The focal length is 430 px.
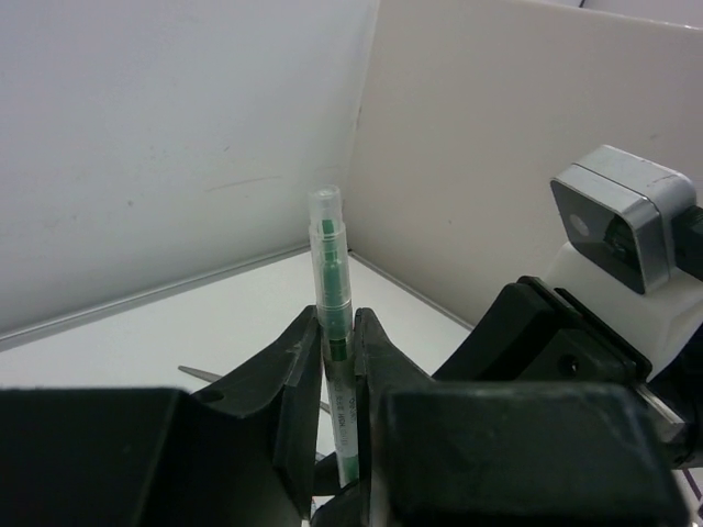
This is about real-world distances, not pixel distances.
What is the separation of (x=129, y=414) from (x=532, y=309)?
0.156 meters

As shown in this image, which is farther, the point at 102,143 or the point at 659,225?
the point at 102,143

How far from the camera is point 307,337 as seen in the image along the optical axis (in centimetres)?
11.2

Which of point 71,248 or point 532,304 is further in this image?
point 71,248

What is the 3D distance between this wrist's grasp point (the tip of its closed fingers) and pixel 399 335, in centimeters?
61.1

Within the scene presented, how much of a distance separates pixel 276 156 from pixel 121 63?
0.313 meters

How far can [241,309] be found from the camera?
0.704 metres

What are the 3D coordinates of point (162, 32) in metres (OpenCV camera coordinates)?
(-0.257, -0.316, 0.566)

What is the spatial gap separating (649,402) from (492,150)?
67.3cm

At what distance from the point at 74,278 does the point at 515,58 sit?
76.0cm

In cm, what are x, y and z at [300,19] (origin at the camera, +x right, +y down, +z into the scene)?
(-9.1, -42.3, 72.0)

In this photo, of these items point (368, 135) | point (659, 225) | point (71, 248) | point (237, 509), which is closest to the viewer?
point (237, 509)

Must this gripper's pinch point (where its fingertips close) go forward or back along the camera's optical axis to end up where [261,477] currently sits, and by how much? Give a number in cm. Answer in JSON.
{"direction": "back", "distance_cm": 8.9}

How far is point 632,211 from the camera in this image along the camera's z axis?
133 mm

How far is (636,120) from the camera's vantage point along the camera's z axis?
0.597m

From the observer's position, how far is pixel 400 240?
0.933m

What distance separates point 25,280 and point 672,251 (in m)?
0.707

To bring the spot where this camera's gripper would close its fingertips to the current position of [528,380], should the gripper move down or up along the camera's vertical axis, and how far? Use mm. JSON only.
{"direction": "down", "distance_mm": 25}

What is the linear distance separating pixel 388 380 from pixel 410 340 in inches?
26.48

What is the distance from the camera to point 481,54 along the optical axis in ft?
2.354

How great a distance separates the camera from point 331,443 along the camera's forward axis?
522 mm

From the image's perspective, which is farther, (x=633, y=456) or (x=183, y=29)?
(x=183, y=29)

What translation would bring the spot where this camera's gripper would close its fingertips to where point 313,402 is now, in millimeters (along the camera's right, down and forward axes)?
(-5, 20, -31)

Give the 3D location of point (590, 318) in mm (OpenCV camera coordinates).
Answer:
(92, 19, 165)

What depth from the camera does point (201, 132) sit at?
67.7cm

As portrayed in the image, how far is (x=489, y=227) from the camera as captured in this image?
2.579ft

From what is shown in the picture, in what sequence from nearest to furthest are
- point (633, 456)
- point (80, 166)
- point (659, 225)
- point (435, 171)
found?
1. point (633, 456)
2. point (659, 225)
3. point (80, 166)
4. point (435, 171)
